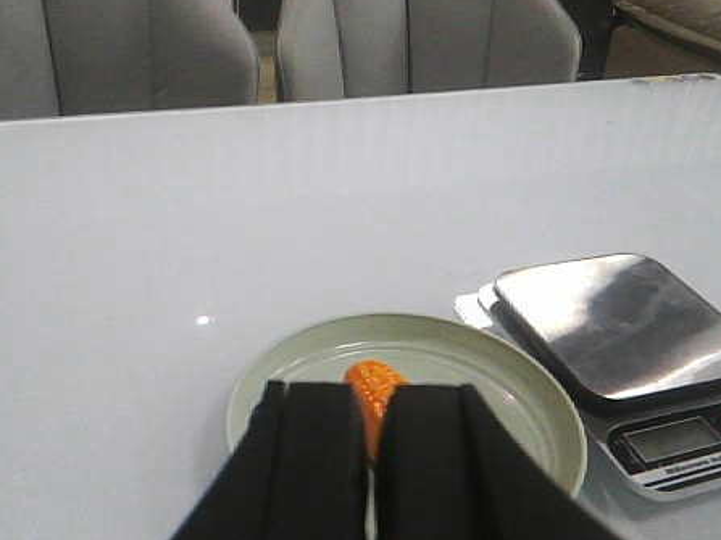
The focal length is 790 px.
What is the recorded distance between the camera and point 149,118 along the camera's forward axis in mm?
850

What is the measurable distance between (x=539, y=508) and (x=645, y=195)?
731 millimetres

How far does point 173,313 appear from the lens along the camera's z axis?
1.825 ft

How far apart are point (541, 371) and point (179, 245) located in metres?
0.308

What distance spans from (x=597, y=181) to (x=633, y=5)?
4.127 ft

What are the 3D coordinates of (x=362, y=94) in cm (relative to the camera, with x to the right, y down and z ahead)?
(0.3, -27.3, 122.2)

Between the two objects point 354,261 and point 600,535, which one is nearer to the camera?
point 600,535

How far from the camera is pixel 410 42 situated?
1246 millimetres

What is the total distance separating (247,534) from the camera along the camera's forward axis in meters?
0.079

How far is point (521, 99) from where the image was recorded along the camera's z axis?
97.0 centimetres

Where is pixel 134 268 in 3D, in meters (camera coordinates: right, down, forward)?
(-0.171, -0.001, 0.603)

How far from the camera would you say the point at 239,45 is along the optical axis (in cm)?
105.5

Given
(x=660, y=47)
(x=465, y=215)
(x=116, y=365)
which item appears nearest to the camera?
(x=116, y=365)

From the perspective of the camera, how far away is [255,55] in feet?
3.505

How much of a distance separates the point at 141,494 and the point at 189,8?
0.793m

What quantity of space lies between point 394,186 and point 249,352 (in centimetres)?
28.1

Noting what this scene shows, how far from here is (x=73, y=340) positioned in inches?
20.73

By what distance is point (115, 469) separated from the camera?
1.422 feet

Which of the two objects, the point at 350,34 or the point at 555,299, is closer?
the point at 555,299

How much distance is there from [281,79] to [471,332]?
0.693m

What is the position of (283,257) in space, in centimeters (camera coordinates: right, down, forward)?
(-6.1, -1.0, 62.8)

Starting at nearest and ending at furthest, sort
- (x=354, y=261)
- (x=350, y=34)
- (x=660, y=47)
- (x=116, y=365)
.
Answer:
1. (x=116, y=365)
2. (x=354, y=261)
3. (x=350, y=34)
4. (x=660, y=47)

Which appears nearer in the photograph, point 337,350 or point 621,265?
point 337,350
